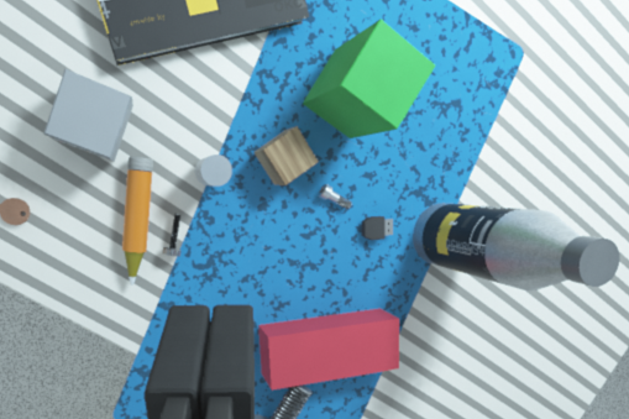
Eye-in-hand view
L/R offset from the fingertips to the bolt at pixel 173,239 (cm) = 5.4 left
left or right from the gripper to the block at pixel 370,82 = right
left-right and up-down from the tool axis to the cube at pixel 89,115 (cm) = 9.9 left, 1.5 up
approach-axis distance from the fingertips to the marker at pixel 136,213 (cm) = 24.4
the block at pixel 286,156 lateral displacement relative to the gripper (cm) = 3.4 right
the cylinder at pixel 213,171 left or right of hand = left
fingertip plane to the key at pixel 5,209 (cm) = 23.8
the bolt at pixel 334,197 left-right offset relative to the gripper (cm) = 7.7 right
